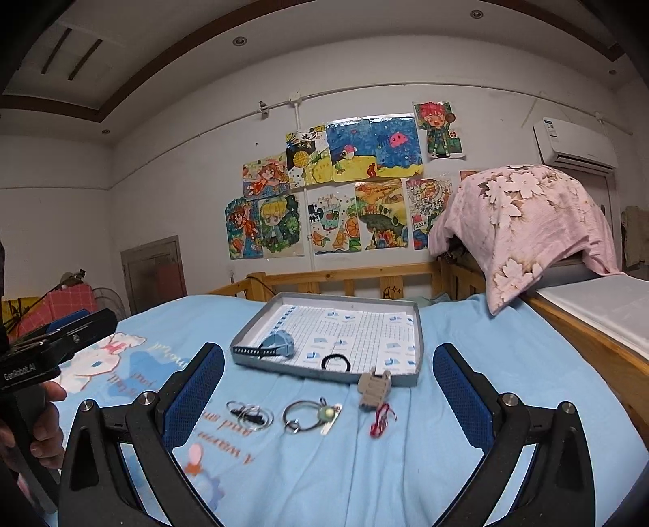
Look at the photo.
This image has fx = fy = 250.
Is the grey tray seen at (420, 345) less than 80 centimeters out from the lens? yes
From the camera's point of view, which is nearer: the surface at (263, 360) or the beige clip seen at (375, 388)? the beige clip seen at (375, 388)
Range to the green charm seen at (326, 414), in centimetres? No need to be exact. approximately 30 centimeters
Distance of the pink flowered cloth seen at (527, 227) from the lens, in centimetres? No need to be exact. approximately 42 centimeters
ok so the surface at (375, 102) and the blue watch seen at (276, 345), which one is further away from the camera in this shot the surface at (375, 102)
